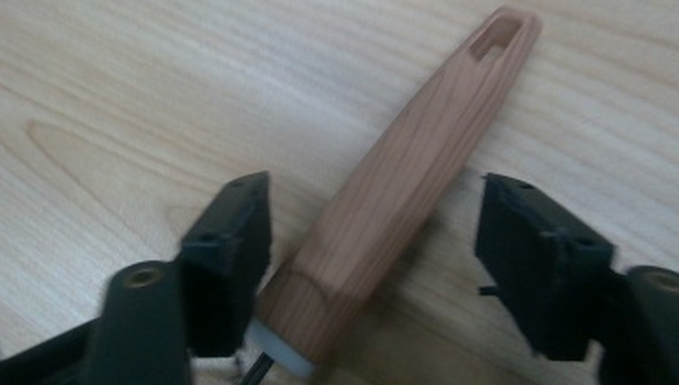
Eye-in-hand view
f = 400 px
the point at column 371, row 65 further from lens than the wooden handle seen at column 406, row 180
Yep

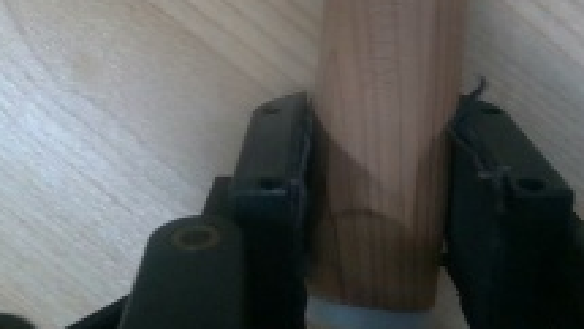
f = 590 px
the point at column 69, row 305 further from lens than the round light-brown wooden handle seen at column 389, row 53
Yep

